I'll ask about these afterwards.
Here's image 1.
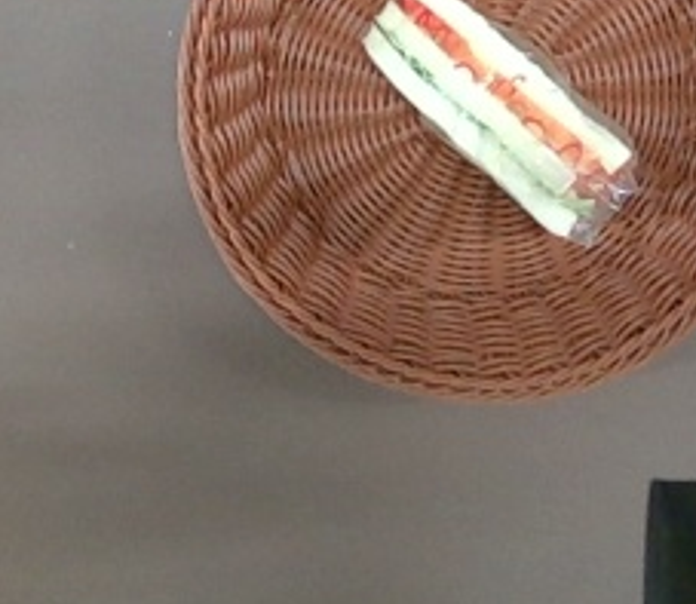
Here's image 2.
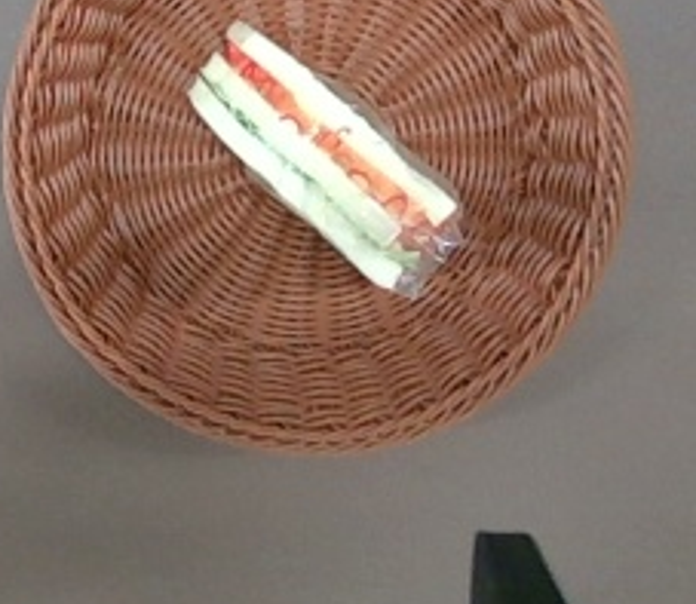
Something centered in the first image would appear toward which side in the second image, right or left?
left
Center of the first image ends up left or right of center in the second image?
left
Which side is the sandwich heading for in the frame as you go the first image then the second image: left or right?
left
